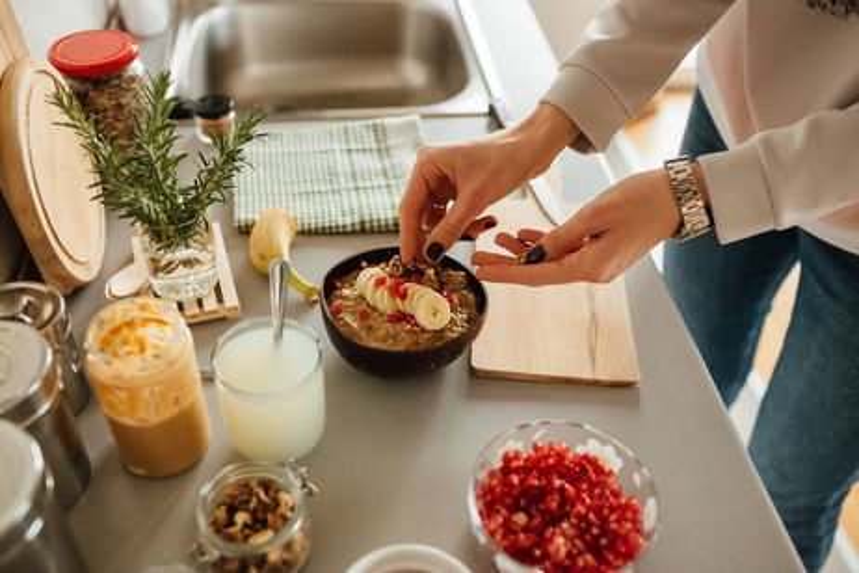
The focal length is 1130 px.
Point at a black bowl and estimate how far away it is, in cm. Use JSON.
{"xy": [396, 356], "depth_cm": 84.1}
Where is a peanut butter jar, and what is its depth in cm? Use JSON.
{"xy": [147, 386], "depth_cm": 74.2}
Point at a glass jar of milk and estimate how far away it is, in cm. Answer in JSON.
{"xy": [270, 389], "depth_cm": 80.2}
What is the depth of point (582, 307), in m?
0.96
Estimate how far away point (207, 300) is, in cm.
92.6
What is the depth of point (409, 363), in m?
0.85
